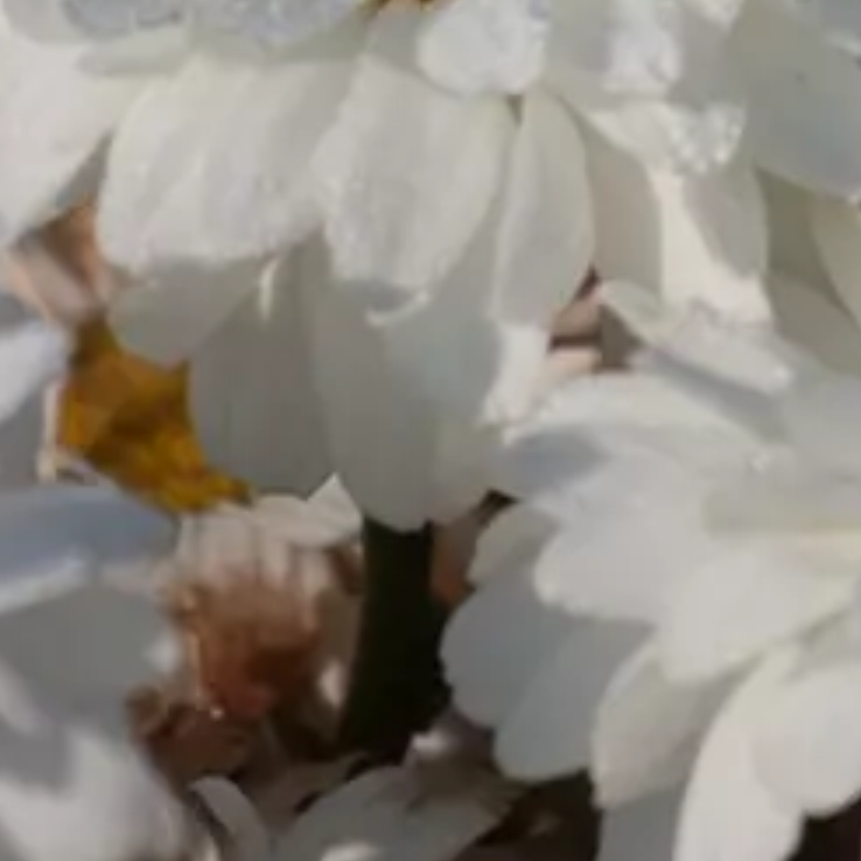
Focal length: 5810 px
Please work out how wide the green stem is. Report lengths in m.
0.005 m
